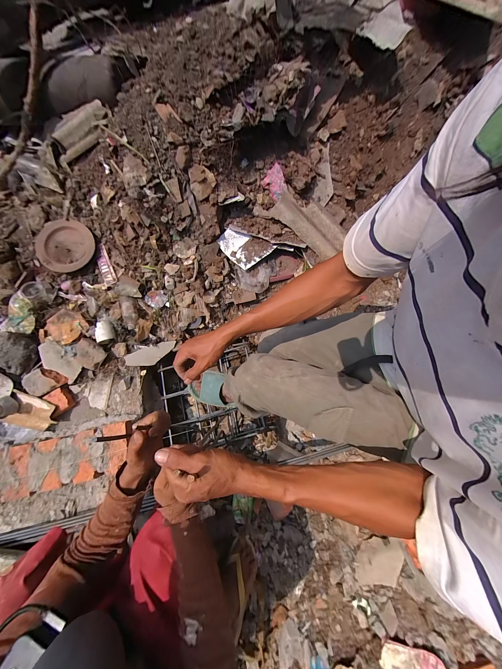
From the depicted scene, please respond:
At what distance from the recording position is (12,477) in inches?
28.18

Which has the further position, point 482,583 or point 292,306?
point 292,306

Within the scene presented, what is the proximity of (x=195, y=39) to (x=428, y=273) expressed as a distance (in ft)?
2.695

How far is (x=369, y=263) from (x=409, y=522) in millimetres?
328

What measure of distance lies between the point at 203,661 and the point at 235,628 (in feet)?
1.474

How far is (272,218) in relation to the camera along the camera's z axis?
0.736 metres

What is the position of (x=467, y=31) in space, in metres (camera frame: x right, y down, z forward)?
(0.673, -0.940, 0.696)

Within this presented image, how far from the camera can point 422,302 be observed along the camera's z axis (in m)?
0.268

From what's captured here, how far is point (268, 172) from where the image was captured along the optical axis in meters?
0.706

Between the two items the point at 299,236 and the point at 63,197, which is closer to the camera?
the point at 299,236

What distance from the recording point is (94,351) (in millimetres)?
809

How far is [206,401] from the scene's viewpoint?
0.841m

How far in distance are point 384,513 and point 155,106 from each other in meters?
0.984

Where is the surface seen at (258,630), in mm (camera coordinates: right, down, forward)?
(21, 838, 635)

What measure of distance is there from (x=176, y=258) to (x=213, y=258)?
0.141m

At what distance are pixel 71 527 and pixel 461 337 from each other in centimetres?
110.1

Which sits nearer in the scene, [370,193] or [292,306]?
[292,306]

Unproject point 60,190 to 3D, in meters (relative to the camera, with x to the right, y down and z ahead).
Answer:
(-0.718, -0.541, 0.845)

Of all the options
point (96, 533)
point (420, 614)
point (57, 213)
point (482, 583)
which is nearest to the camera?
point (482, 583)

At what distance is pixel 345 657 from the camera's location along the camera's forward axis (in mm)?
659

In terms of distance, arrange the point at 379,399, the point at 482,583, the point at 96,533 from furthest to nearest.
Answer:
the point at 96,533 → the point at 379,399 → the point at 482,583

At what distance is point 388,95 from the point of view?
2.380 ft

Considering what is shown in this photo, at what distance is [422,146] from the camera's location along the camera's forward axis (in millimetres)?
778
